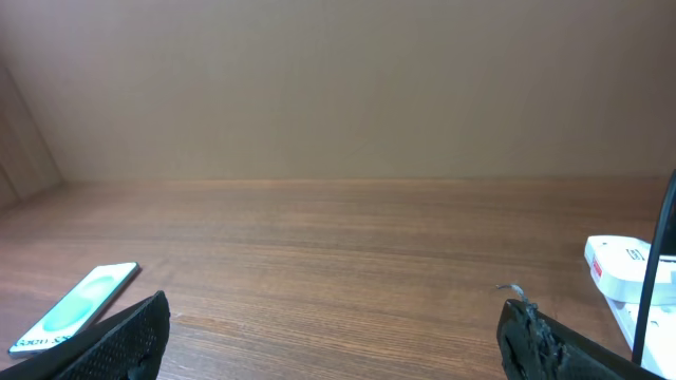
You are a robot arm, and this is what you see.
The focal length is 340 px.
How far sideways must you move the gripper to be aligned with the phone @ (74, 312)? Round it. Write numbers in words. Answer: left thirty-one centimetres
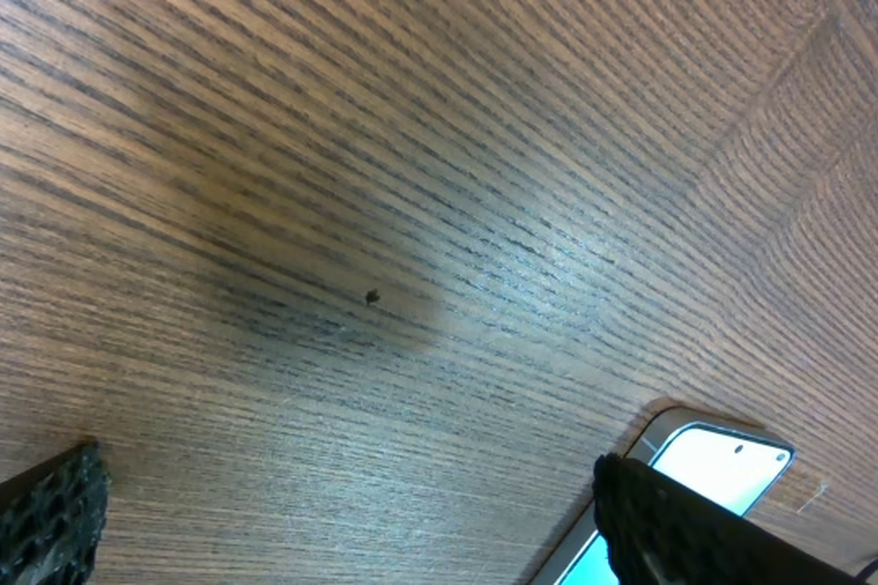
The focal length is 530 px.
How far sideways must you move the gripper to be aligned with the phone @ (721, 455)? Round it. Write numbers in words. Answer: right eleven centimetres
